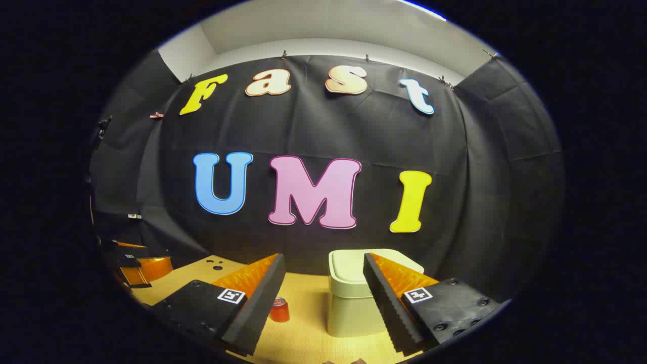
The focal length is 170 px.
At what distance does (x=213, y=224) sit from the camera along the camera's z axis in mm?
632

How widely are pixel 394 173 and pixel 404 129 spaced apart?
22.6 cm

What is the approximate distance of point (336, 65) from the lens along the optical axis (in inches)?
23.08

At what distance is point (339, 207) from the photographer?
23.92 inches

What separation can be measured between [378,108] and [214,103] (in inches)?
29.75

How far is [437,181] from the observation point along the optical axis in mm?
585

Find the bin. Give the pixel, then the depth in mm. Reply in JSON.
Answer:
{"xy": [354, 303], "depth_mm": 218}

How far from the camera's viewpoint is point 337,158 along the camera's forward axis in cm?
59.5

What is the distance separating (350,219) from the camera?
612mm

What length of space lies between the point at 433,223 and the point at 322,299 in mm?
606

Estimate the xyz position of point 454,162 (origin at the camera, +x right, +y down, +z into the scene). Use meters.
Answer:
(0.621, -0.137, 0.575)

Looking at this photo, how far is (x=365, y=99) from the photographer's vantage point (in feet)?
1.922

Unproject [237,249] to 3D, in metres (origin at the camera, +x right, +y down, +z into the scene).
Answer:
(-0.428, 0.345, 0.664)

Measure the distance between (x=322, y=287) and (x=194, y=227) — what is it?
727mm

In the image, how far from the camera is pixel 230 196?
600 millimetres
